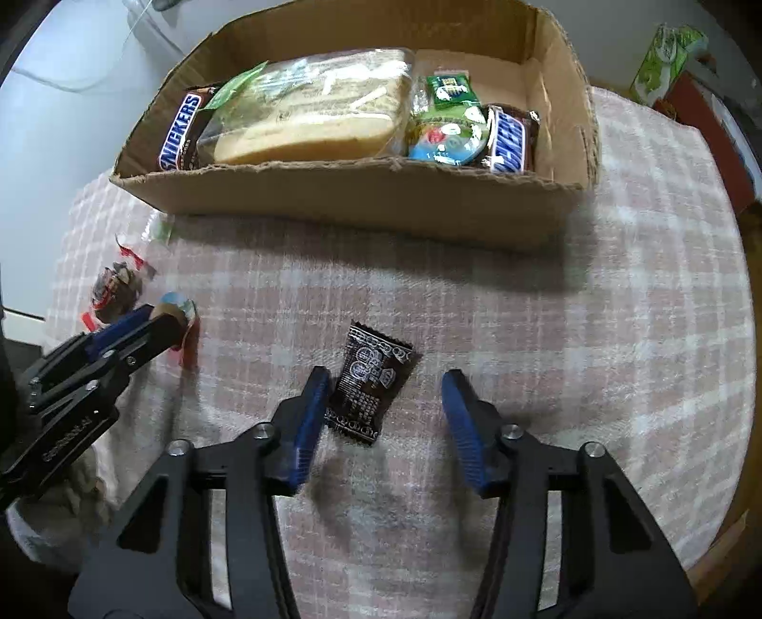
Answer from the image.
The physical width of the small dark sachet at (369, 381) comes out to 2.7 cm.
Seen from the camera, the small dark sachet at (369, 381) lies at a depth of 12.5 cm.
